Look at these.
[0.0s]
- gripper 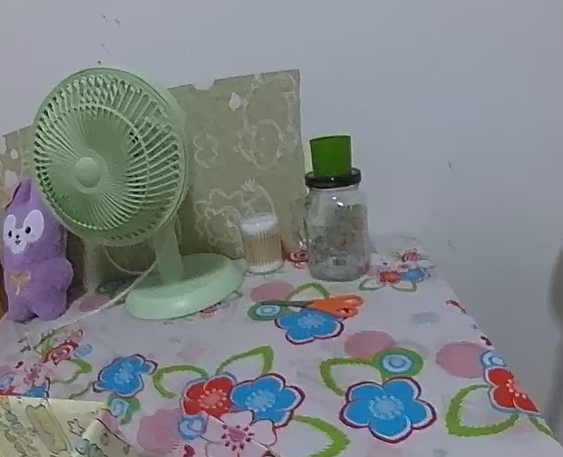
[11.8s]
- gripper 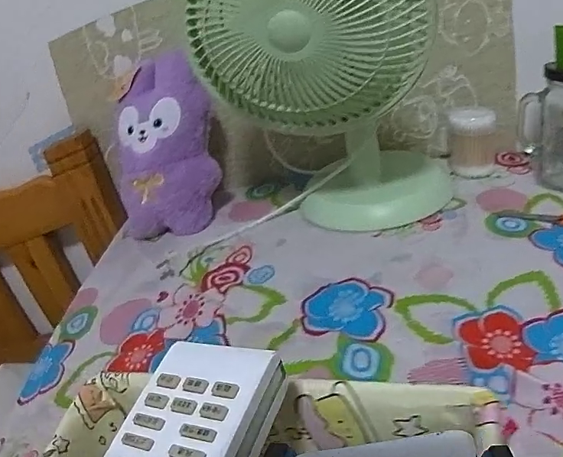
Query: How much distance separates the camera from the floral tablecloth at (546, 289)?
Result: approximately 32.6 cm
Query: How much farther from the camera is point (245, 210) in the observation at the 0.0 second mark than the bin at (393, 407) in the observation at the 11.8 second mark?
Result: 57.4 cm
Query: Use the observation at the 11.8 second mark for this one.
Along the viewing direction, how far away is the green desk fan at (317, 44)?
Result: approximately 34.8 cm
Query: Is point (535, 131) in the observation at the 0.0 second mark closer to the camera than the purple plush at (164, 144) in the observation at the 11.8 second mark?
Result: no
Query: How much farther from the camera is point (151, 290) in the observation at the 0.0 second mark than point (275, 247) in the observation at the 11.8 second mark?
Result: 15.6 cm
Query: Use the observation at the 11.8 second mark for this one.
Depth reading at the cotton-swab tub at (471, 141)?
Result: approximately 50.5 cm
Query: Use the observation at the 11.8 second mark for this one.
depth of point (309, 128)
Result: approximately 41.9 cm
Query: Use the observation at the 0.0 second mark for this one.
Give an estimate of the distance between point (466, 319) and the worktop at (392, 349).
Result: approximately 10.1 cm
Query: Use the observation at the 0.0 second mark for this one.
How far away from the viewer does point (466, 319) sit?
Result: approximately 48.2 cm
